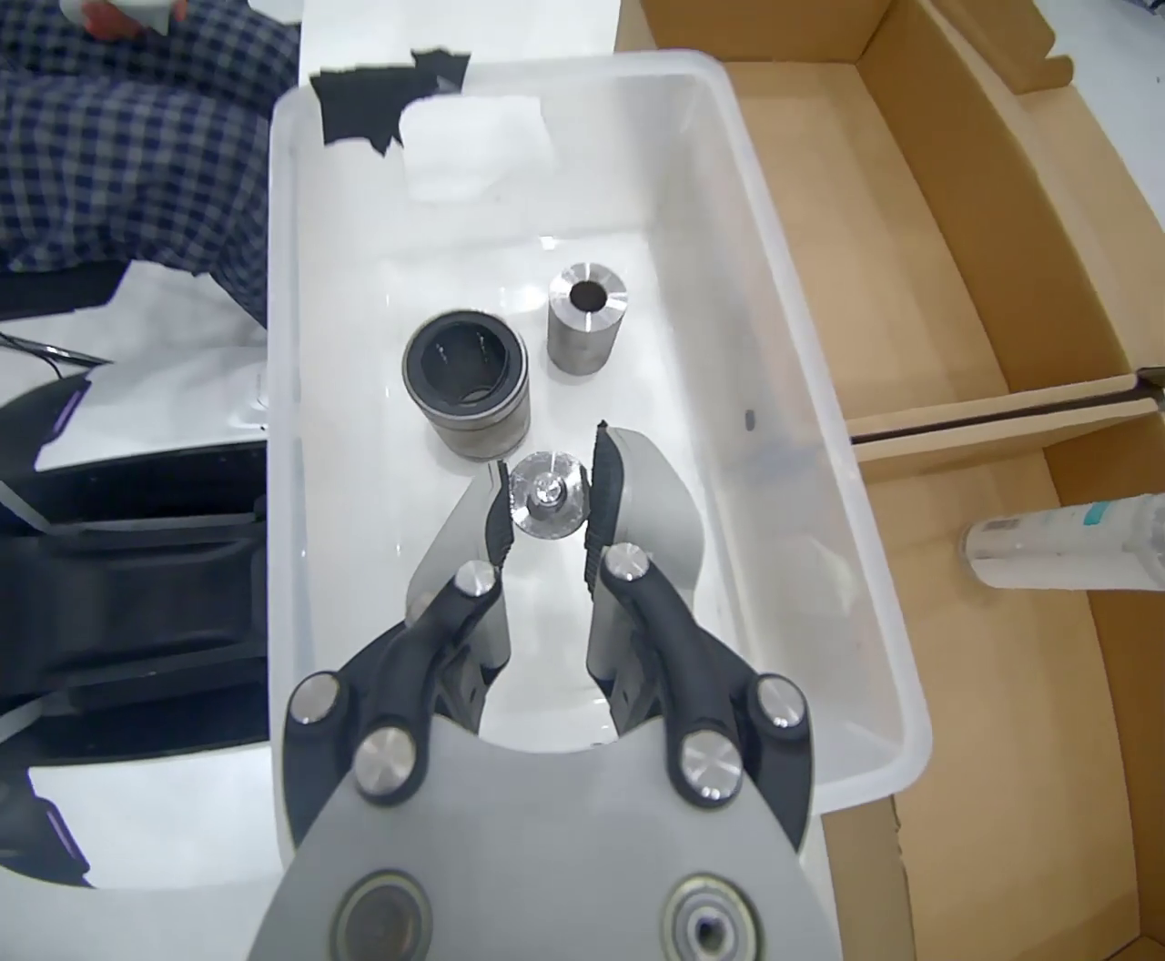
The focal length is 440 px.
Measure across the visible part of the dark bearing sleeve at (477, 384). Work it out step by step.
True span ≈ 4.9 cm
Endpoints: (407, 390), (528, 381)
Span in the image = sqrt((528 - 407)^2 + (390 - 381)^2) = 121 px
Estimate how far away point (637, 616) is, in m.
0.08
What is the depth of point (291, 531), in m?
0.14
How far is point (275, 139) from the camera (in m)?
0.17
